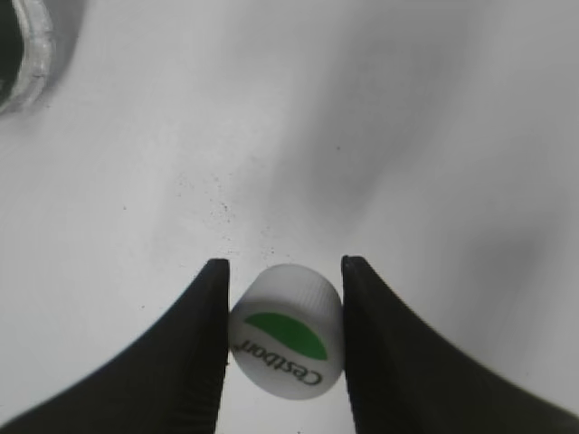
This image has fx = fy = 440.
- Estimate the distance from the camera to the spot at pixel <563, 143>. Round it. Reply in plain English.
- Maybe 16 centimetres.
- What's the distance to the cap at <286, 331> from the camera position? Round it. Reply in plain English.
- That's 11 centimetres.
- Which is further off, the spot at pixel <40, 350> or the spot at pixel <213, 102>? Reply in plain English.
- The farther one is the spot at pixel <40, 350>.
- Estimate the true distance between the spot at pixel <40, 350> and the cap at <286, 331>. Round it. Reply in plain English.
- Roughly 14 centimetres.
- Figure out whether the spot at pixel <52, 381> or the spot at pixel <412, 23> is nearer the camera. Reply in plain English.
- That would be the spot at pixel <412, 23>.
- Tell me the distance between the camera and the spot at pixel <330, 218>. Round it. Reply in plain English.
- 17 centimetres from the camera.
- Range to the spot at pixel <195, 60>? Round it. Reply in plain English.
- 16 centimetres or so.
